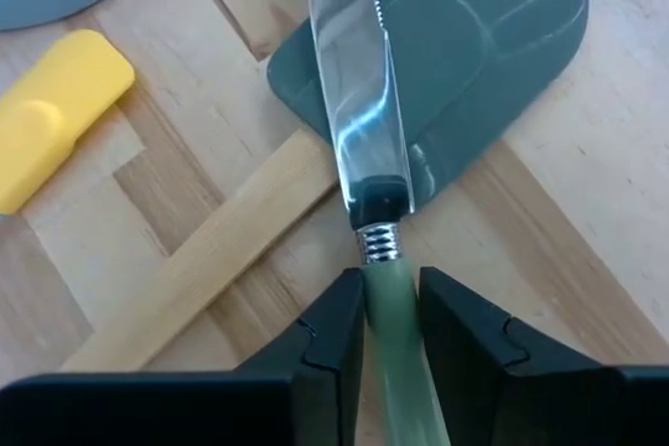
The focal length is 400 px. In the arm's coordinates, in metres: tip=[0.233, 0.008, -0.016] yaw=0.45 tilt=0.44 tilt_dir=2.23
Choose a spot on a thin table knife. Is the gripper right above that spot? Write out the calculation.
Thin table knife: at (361, 138)
Where the gripper would land: (399, 290)
Offset right in the image ~ -0.009 m
Offset up in the image ~ 0.038 m
Image right, in the arm's axes = (cos(yaw), sin(yaw)) = (cos(0.45), sin(0.45)) = (0.900, 0.435)
Image up, in the arm's axes = (-sin(yaw), cos(yaw)) = (-0.435, 0.900)
Move = offset right * image right + offset up * image up = -0.009 * (0.900, 0.435) + 0.038 * (-0.435, 0.900) = (-0.025, 0.030) m
Target = tip + move = (0.233, 0.008) + (-0.025, 0.030) = (0.208, 0.038) m
Length of the move = sqrt((-0.025)**2 + 0.030**2) = 0.039 m
Lined up (within 0.02 m)? 0.039 >= 0.02, so no
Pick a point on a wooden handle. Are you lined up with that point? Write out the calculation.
Wooden handle: at (258, 214)
Where the gripper would land: (399, 290)
Offset right in the image ~ -0.037 m
Offset up in the image ~ 0.020 m
Image right, in the arm's axes = (cos(yaw), sin(yaw)) = (cos(0.45), sin(0.45)) = (0.900, 0.435)
Image up, in the arm's axes = (-sin(yaw), cos(yaw)) = (-0.435, 0.900)
Move = offset right * image right + offset up * image up = -0.037 * (0.900, 0.435) + 0.020 * (-0.435, 0.900) = (-0.042, 0.002) m
Target = tip + move = (0.233, 0.008) + (-0.042, 0.002) = (0.191, 0.010) m
Length of the move = sqrt((-0.042)**2 + 0.002**2) = 0.042 m
Lined up (within 0.02 m)? 0.042 >= 0.02, so no
